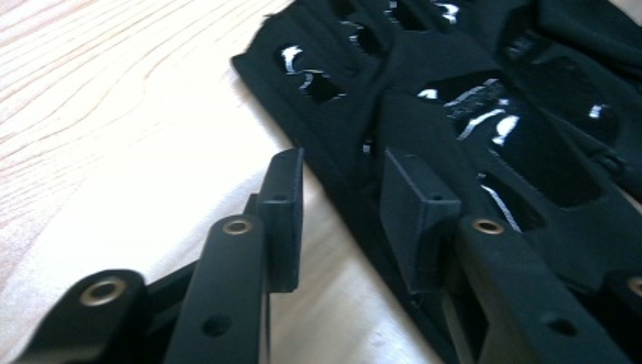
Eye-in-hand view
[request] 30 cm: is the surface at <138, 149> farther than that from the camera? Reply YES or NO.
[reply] NO
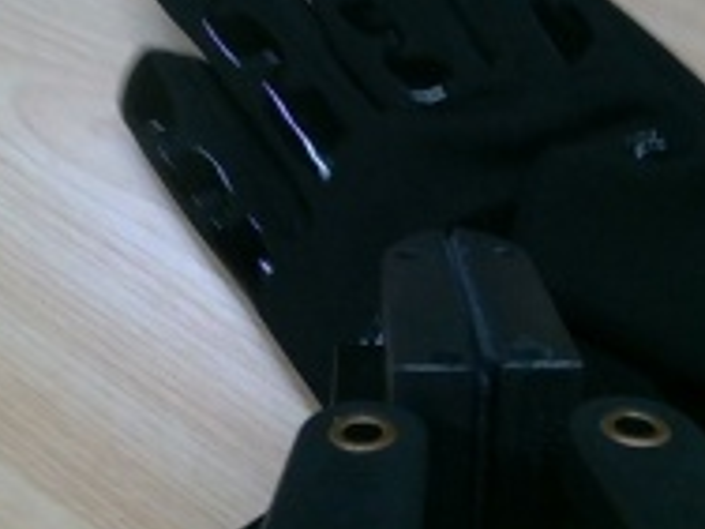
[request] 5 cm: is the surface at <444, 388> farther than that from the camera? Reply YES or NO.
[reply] YES
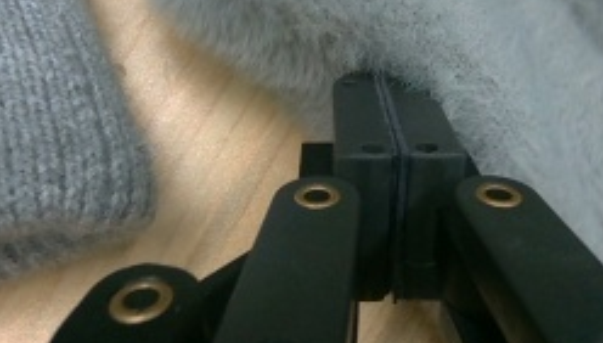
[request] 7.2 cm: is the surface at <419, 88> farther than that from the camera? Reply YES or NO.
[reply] YES
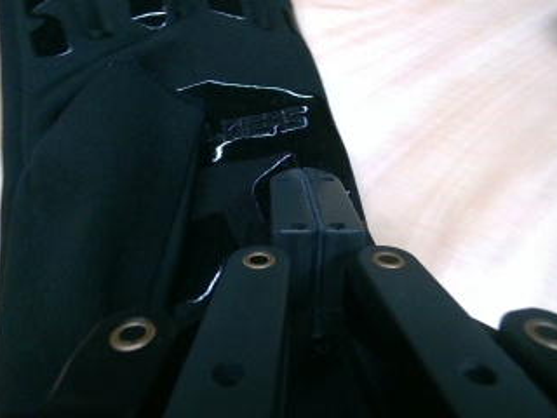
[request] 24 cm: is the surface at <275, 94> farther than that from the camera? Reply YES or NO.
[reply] NO
